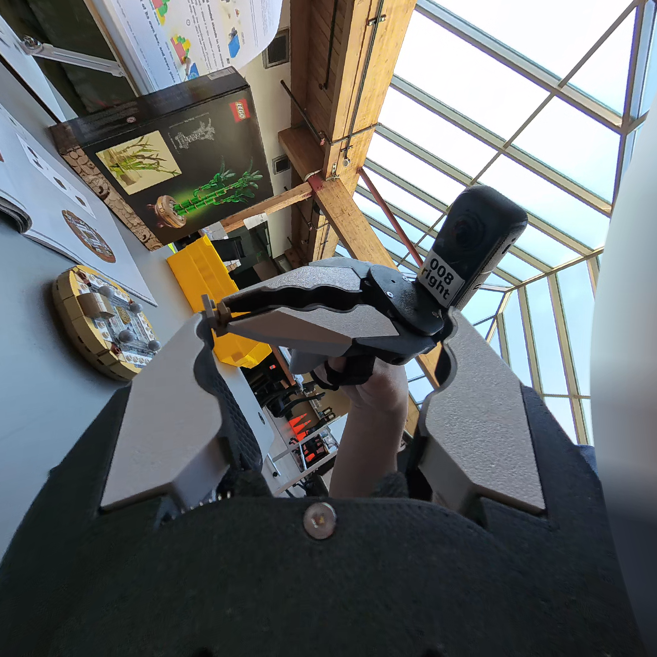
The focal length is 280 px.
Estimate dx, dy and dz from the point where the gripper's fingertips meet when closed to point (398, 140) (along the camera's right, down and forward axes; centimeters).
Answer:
(120.0, -320.2, 457.1)

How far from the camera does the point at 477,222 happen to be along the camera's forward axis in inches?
6.78

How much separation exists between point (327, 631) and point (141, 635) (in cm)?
2.6

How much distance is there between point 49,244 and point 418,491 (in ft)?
1.18

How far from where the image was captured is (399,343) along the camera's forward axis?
171 mm

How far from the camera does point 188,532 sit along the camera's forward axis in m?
0.05

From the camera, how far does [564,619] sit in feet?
0.14

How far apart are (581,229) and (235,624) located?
631.2cm

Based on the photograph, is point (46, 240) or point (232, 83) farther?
point (232, 83)

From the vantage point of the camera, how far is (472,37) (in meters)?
3.17

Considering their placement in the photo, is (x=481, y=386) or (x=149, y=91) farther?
(x=149, y=91)

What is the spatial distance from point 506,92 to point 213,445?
513.8cm

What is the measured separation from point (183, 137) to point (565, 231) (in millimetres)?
6208

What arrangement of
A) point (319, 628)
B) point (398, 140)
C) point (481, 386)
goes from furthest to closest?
1. point (398, 140)
2. point (481, 386)
3. point (319, 628)

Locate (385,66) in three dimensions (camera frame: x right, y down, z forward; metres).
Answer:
(0.750, -3.448, 3.628)

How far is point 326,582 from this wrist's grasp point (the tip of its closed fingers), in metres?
0.12

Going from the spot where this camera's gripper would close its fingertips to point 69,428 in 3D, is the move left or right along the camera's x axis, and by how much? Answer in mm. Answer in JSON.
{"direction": "left", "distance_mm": 138}

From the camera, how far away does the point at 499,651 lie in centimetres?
3.7

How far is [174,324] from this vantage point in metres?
0.42

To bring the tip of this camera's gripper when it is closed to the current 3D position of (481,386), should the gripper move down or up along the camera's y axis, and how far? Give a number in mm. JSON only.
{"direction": "down", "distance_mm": 32}

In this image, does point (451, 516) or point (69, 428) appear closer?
point (451, 516)

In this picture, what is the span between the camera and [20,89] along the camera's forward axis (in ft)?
1.10

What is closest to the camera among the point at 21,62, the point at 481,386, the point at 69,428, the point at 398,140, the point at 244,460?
the point at 481,386

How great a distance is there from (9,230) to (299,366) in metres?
0.21

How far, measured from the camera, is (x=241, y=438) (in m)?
0.36

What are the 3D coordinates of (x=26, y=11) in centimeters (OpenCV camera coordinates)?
(-306.2, -321.5, 279.8)

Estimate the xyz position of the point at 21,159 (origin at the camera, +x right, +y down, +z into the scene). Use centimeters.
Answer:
(-26.8, -14.7, 24.0)
